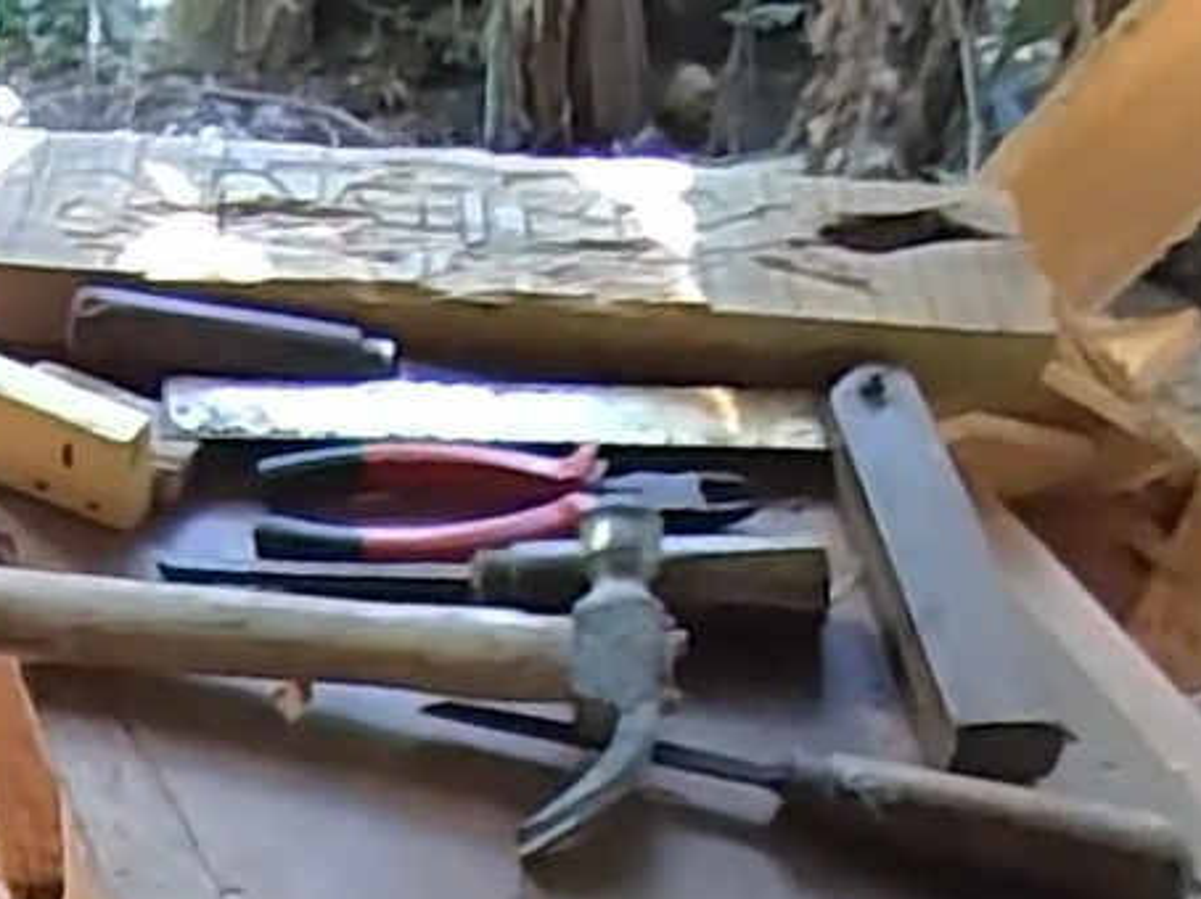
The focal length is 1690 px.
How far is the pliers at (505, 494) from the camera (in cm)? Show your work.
Opposite edges: (269, 501), (753, 501)
Real size parallel to the image plane ≈ 18.2 cm
Apparent size = 753 - 269 = 484 px
Distance from the camera = focal length × real size / apparent size = 1690 × 18.2 / 484 = 63.5 cm
